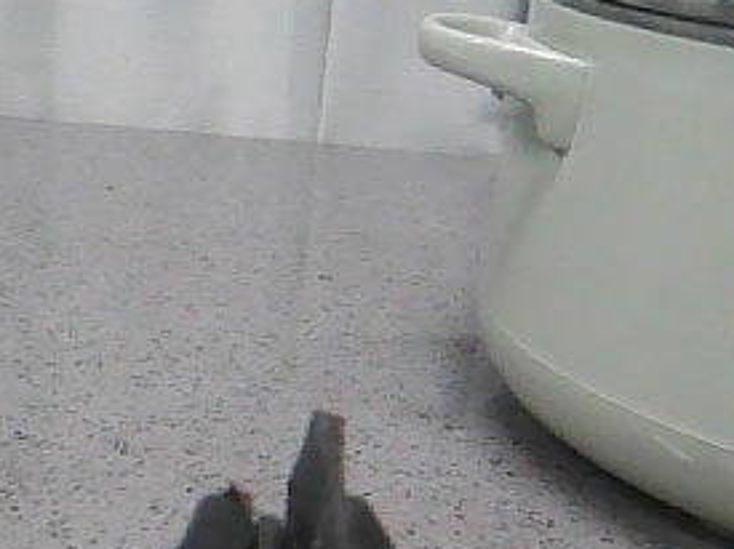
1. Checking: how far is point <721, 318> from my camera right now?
around 32.1 centimetres
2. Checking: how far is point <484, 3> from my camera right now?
around 76.7 centimetres
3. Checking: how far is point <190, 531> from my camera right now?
around 11.6 centimetres
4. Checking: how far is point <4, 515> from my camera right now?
around 32.6 centimetres
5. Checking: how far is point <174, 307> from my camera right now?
around 48.3 centimetres
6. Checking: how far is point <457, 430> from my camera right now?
around 40.6 centimetres
